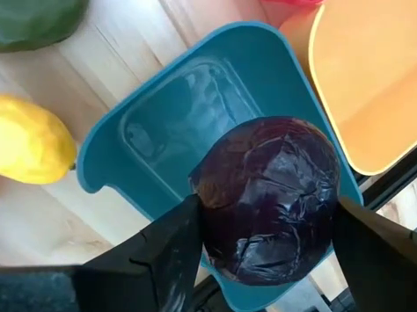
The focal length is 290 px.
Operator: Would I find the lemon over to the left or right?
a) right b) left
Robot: b)
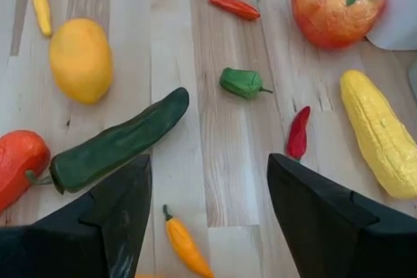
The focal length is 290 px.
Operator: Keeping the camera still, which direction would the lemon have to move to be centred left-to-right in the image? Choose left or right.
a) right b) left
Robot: a)
